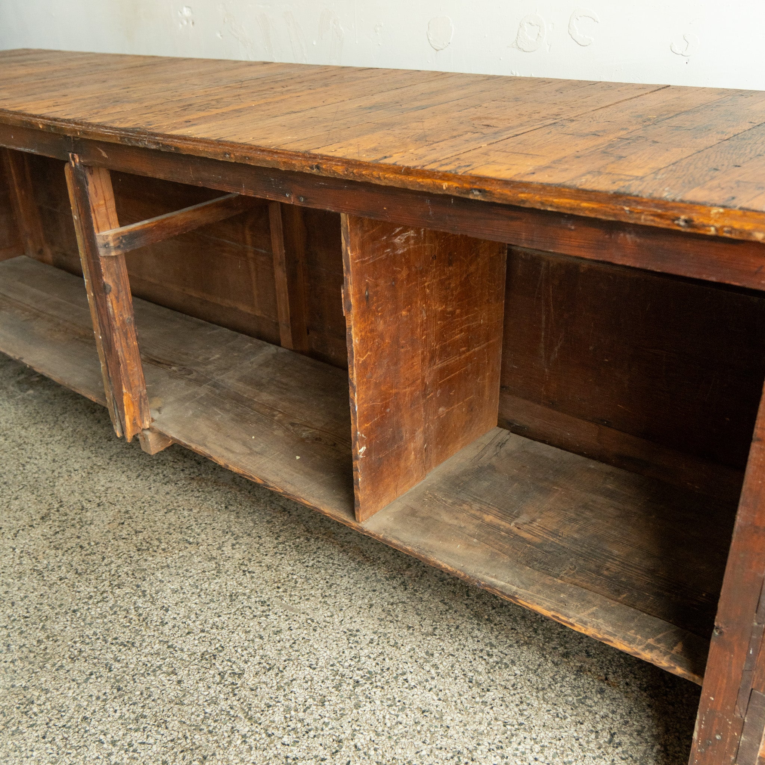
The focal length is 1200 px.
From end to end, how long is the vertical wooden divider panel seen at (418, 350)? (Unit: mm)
562 millimeters

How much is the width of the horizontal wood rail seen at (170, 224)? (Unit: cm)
5 centimeters

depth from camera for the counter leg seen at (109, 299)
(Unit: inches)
107 inches

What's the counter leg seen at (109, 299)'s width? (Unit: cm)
10 centimeters

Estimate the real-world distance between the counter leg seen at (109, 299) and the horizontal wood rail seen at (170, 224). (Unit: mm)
222 millimeters

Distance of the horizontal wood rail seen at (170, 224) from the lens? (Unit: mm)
2757 millimeters

